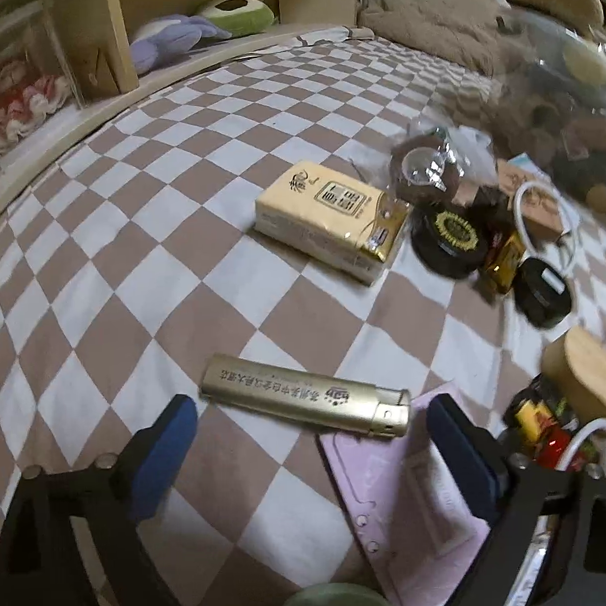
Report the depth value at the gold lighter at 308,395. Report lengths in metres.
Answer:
Approximately 0.111 metres.
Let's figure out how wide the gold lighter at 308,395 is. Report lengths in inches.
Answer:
Approximately 0.8 inches.
